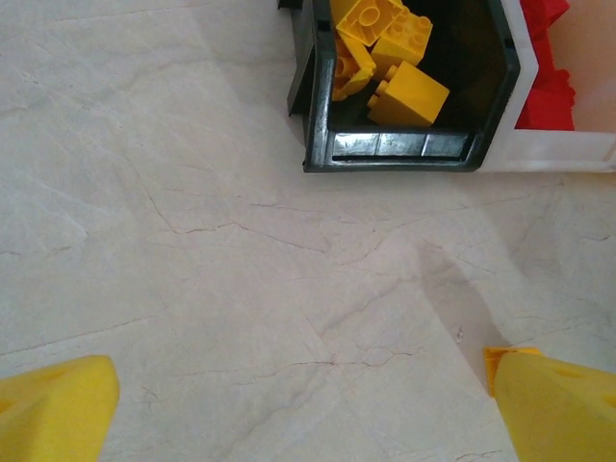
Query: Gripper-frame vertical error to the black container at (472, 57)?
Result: up 0.068 metres
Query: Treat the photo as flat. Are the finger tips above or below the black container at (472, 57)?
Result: below
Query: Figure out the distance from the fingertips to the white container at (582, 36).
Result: 0.344 metres
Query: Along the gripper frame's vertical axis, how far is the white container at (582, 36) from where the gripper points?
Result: up 0.082 metres
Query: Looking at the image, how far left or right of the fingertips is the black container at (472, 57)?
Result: right 0.107 metres
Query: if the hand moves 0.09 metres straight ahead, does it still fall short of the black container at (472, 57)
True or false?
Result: true
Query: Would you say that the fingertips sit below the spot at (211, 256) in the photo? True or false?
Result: true
